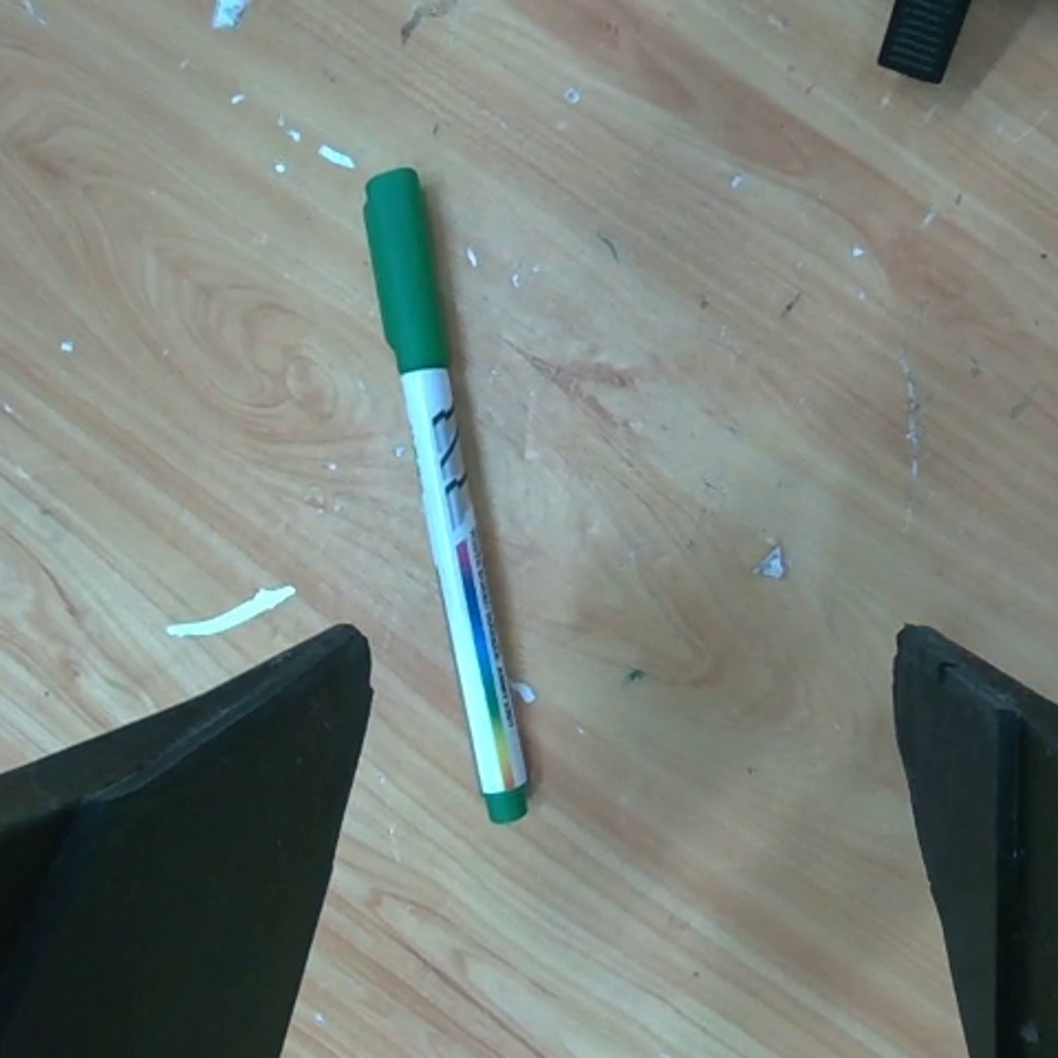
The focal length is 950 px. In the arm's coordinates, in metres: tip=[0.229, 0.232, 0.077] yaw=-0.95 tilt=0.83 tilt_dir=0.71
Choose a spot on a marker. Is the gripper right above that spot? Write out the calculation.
Marker: pixel (393, 192)
Going straight down, the gripper lands at: (670, 602)
Error right in the image: about -0.057 m
Error up in the image: about 0.086 m
Image right, in the arm's axes = (cos(yaw), sin(yaw)) = (cos(-0.95), sin(-0.95)) = (0.582, -0.813)
Image up, in the arm's axes = (-sin(yaw), cos(yaw)) = (0.813, 0.582)
Move = error right * image right + error up * image up = -0.057 * (0.582, -0.813) + 0.086 * (0.813, 0.582) = (0.037, 0.096) m
New position = tip + move = (0.229, 0.232) + (0.037, 0.096) = (0.266, 0.328) m
Length of the move = sqrt(0.037^2 + 0.096^2) = 0.103 m
Lined up (within 0.02 m)? 0.103 >= 0.02, so no
